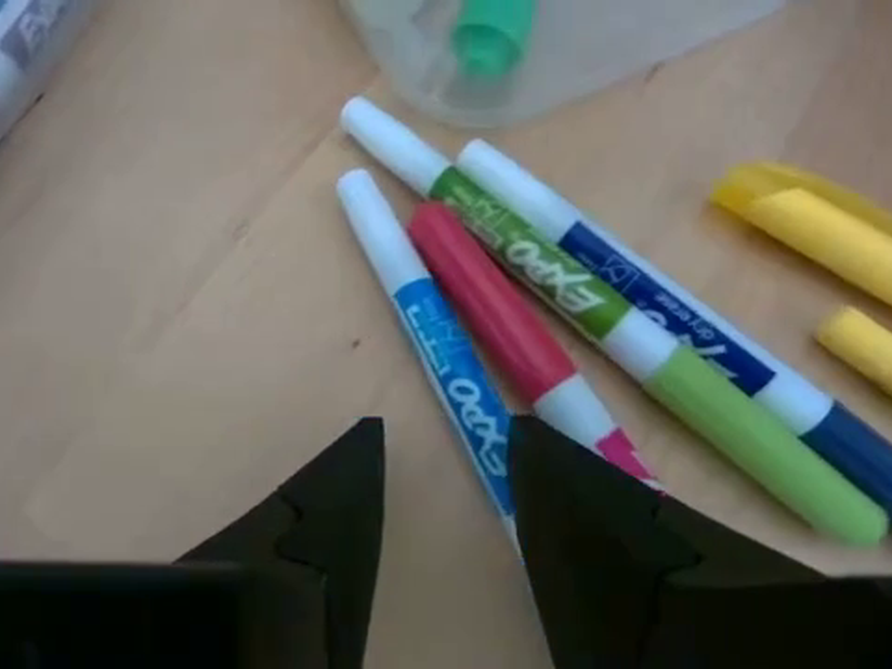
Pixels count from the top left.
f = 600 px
gripper-frame in-plane fingertip move to the blue-and-white marker at (456, 374): 6 mm to the right; 9 mm up.
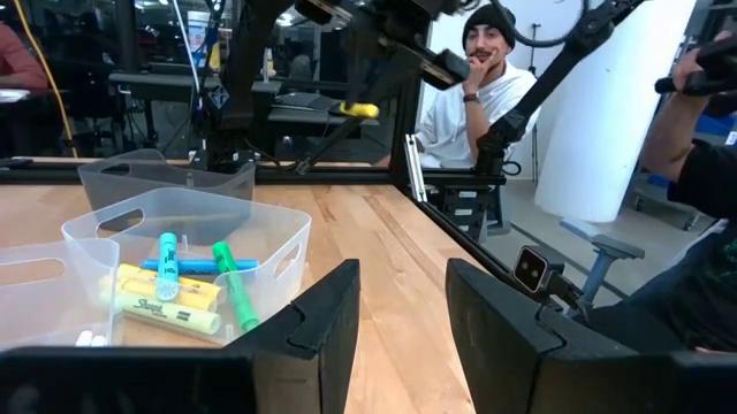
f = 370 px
gripper-frame in-plane fingertip move to the blue marker at (167, 281): 199 mm to the left; 123 mm down.
